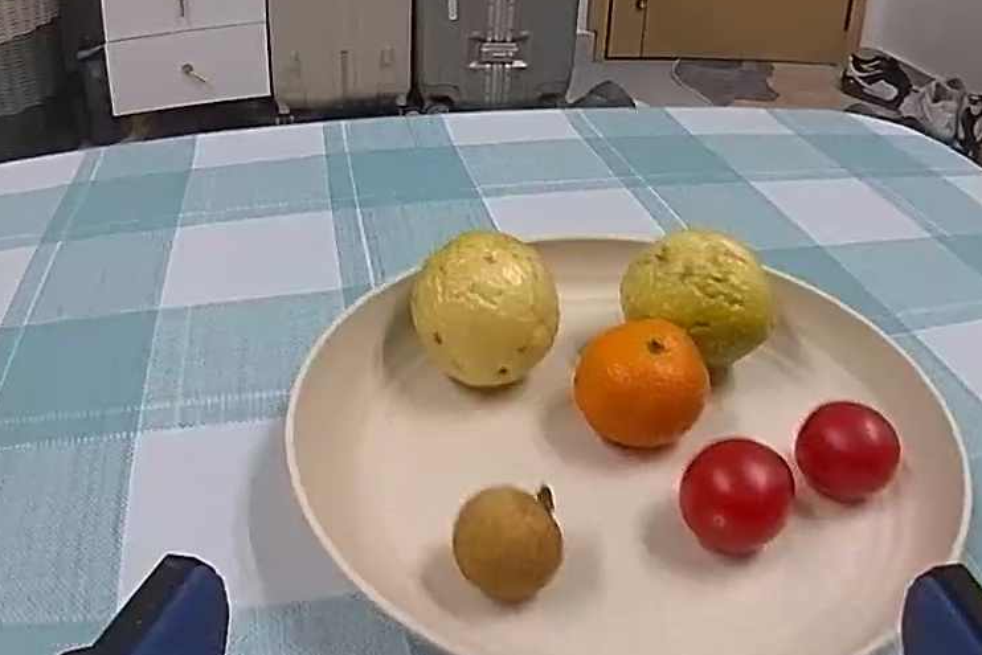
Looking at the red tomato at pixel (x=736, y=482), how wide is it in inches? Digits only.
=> 1.4
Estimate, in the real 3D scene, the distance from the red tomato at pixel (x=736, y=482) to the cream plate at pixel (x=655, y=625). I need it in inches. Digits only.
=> 2.0
